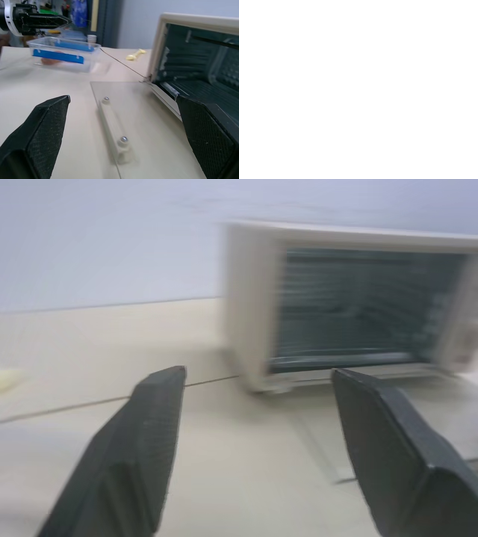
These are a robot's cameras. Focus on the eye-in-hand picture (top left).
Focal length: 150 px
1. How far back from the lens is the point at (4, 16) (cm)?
Around 31.5cm.
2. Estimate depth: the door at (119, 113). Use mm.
I'd say 303mm.
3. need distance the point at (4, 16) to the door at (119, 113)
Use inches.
I get 12.3in.
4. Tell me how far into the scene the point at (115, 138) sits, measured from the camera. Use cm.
22.3cm.
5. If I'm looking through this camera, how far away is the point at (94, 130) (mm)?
I'd say 256mm.
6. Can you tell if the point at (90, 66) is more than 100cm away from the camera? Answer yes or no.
no
